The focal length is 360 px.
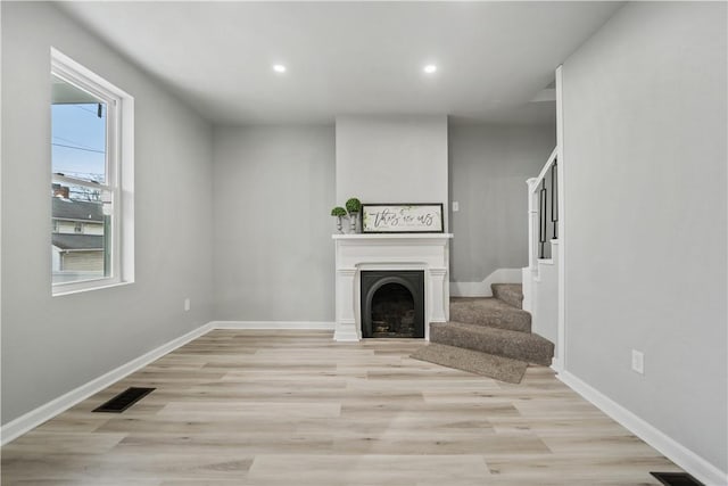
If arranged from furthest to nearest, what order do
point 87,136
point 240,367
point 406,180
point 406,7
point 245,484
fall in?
point 406,180, point 240,367, point 87,136, point 406,7, point 245,484

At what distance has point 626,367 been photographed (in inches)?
85.0

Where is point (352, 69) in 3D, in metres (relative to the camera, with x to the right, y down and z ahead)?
(-0.10, -1.44, 3.02)

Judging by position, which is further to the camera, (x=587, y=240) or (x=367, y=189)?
(x=367, y=189)

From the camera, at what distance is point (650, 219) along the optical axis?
1964 mm

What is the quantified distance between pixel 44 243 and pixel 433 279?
327cm

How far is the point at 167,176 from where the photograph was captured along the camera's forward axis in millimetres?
3496

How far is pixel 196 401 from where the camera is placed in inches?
95.9

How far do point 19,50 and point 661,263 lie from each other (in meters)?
3.63

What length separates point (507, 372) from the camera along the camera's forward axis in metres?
2.90

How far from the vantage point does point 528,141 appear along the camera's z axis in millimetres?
4574

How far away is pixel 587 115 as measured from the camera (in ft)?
8.36

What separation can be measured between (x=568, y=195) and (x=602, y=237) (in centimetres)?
52

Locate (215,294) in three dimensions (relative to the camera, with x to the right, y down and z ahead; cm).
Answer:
(-188, 65, 457)

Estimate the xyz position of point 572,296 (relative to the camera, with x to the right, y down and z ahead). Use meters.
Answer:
(1.57, 0.40, 2.72)

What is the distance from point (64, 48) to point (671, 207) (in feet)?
11.9

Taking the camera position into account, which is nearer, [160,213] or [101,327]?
[101,327]

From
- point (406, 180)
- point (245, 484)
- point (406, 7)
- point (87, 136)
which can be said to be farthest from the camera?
point (406, 180)

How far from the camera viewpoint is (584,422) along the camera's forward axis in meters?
2.14

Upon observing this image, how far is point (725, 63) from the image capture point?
155cm

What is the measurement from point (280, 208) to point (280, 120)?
106 centimetres

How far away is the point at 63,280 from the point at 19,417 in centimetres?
82
